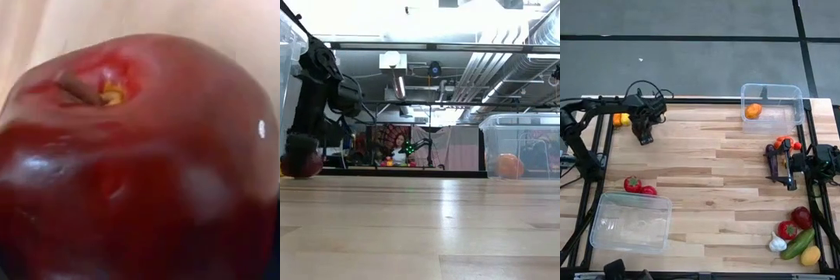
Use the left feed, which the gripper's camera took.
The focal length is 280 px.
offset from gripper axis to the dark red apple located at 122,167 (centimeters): 1 to the left; 3 up
